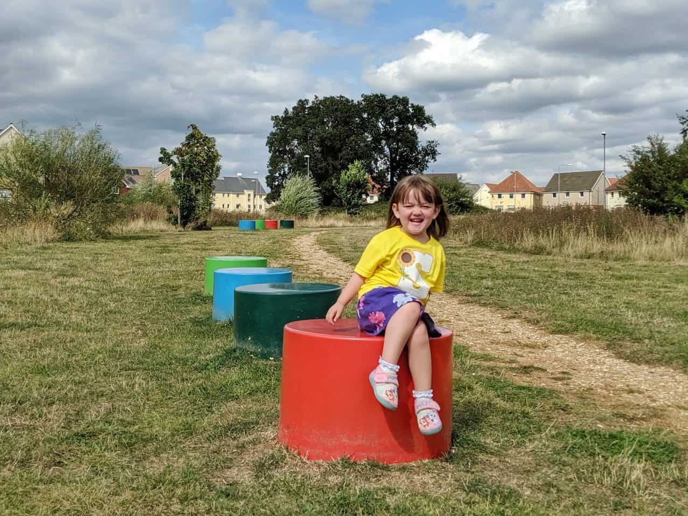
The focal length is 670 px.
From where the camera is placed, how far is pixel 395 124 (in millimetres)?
70183

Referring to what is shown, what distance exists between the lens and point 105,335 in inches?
267

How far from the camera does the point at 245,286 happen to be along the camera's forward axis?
21.4 ft

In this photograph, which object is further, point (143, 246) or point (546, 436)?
point (143, 246)

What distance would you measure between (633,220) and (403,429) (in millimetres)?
15071

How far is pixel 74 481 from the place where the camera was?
10.5 feet

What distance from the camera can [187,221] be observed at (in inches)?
1279

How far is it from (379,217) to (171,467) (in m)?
47.4

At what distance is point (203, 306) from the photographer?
876 centimetres

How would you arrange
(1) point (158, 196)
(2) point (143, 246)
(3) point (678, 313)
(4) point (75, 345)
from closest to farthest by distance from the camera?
(4) point (75, 345)
(3) point (678, 313)
(2) point (143, 246)
(1) point (158, 196)

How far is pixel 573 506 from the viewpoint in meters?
2.99

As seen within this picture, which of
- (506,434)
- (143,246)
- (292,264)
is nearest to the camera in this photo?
(506,434)

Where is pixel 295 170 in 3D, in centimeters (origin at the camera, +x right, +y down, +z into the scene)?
(-484, -881, 6770)

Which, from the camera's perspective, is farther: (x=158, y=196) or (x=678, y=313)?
(x=158, y=196)

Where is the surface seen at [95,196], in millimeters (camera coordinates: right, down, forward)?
(-7646, -1882, 20794)

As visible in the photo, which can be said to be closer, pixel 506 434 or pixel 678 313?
pixel 506 434

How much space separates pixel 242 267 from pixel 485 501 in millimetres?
5848

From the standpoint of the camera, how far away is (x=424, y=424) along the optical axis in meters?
3.32

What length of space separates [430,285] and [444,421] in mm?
733

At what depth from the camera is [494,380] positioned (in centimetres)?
521

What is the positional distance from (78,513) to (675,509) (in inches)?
103

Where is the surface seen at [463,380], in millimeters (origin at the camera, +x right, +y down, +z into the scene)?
(912, 936, 5105)

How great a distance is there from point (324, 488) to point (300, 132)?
2573 inches
